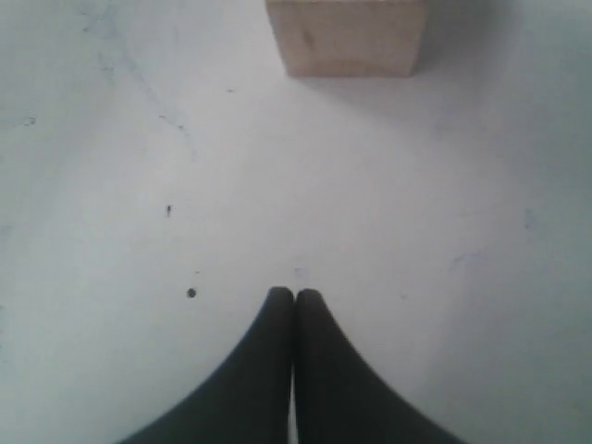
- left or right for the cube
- right
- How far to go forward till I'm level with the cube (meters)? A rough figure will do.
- 0.11 m
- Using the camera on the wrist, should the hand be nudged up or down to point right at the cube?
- up
